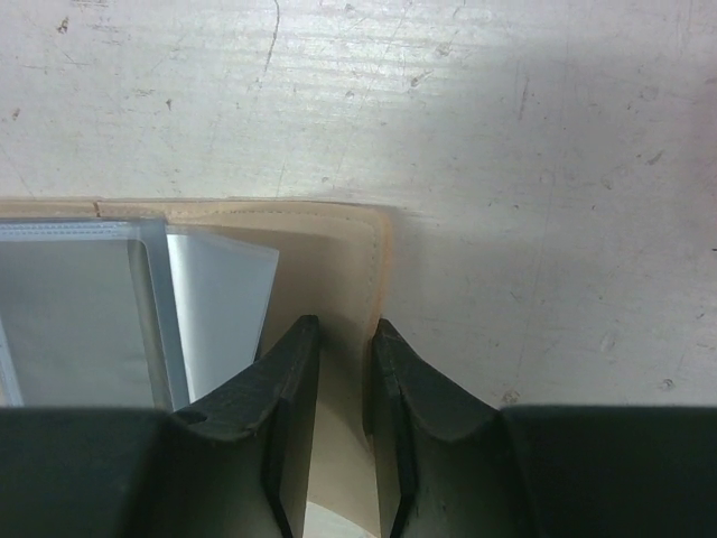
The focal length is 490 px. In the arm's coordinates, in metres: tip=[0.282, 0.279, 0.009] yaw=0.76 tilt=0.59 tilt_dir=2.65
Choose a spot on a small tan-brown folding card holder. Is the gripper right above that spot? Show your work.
Small tan-brown folding card holder: at (331, 238)
Going straight down, the gripper lands at: (344, 325)
Gap right in the picture ≈ -0.004 m
Gap up in the picture ≈ 0.027 m
Picture right, in the arm's axes = (cos(yaw), sin(yaw)) = (cos(0.76), sin(0.76)) = (0.725, 0.689)
Picture up, in the arm's axes = (-sin(yaw), cos(yaw)) = (-0.689, 0.725)
Move = gap right × picture right + gap up × picture up = -0.004 × (0.725, 0.689) + 0.027 × (-0.689, 0.725) = (-0.022, 0.017) m
Target = tip + move = (0.282, 0.279) + (-0.022, 0.017) = (0.260, 0.296) m
Length of the move = √((-0.022)² + 0.017²) = 0.028 m
Lined up (within 0.02 m)? 0.028 ≥ 0.02, so no
